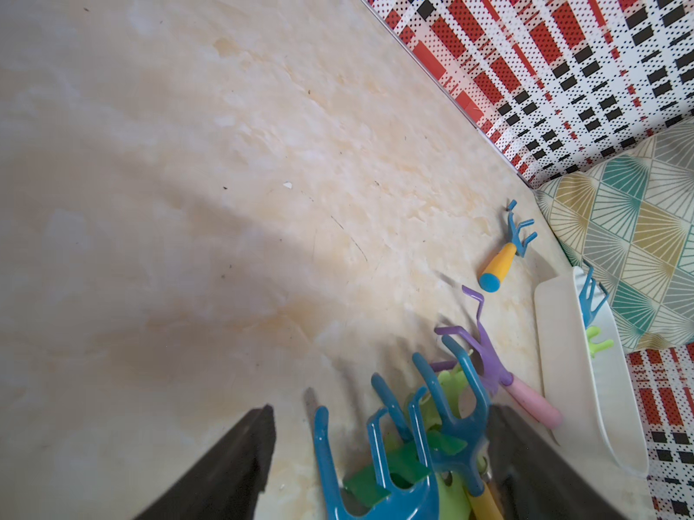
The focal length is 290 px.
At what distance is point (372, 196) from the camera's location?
0.287m

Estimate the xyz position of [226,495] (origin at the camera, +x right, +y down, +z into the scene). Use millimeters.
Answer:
(-29, 54, 76)

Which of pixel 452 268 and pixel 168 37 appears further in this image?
pixel 452 268

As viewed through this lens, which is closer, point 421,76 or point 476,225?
point 476,225

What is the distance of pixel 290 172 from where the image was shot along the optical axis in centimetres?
23.9

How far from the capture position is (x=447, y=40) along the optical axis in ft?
1.531

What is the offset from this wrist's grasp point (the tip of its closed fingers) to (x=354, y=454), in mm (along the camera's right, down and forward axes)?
(-5, 73, 103)

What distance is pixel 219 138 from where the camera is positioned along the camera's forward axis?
21.3cm

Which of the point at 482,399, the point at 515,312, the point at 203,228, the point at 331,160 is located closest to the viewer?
the point at 203,228

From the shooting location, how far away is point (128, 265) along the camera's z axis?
163 mm

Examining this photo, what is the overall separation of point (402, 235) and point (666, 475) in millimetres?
757

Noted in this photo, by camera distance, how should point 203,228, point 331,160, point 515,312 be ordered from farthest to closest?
point 515,312
point 331,160
point 203,228

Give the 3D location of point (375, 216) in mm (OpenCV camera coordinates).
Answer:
(30, -40, 280)

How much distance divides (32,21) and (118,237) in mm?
117

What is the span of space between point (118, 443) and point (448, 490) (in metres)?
0.216

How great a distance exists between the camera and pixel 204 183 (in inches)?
7.77

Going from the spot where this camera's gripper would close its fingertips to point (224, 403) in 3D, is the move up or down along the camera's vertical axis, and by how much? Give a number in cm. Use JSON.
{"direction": "down", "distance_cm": 2.3}

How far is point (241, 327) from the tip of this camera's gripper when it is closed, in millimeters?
115

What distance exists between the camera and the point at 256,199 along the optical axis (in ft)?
0.704

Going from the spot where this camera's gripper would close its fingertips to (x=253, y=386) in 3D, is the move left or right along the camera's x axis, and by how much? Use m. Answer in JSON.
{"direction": "left", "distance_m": 0.064}

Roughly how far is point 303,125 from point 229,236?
12.3 cm

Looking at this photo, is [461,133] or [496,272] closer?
[496,272]

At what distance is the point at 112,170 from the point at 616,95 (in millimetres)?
709

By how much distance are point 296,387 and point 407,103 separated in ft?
1.146

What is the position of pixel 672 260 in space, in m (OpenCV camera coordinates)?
(0.568, 0.001, 0.448)

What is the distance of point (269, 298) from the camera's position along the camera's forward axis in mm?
198

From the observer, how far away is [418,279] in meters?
0.289
